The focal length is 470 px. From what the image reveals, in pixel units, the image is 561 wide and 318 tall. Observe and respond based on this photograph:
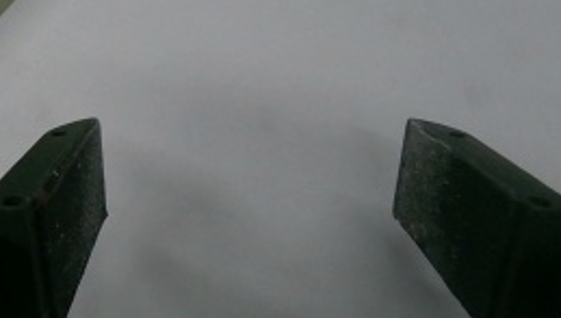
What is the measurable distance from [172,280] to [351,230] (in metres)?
0.044

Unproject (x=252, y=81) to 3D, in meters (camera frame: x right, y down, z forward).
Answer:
(-0.008, -0.023, 0.137)

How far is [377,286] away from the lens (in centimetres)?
11.1

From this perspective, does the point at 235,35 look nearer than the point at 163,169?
No

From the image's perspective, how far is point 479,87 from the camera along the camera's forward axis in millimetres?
137

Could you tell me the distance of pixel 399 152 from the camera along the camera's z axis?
0.417 ft

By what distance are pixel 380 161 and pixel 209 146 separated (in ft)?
0.147

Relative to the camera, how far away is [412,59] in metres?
0.141

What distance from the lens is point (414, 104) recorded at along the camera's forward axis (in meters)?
0.134

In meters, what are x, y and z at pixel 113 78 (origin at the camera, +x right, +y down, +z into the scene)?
(-0.051, -0.024, 0.137)

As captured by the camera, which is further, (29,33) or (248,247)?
(29,33)

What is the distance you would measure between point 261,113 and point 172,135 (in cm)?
2.6

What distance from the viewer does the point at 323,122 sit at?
13.1 cm

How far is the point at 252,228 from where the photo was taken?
0.382ft

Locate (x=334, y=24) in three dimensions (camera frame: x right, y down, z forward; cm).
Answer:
(1.6, -4.2, 14.7)

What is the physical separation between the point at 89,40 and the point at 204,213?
2.85 inches

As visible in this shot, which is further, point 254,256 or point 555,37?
point 555,37

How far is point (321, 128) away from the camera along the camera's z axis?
0.427 ft

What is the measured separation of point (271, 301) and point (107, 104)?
73 millimetres

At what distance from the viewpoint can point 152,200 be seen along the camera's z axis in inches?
4.70

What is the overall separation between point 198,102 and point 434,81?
0.066m
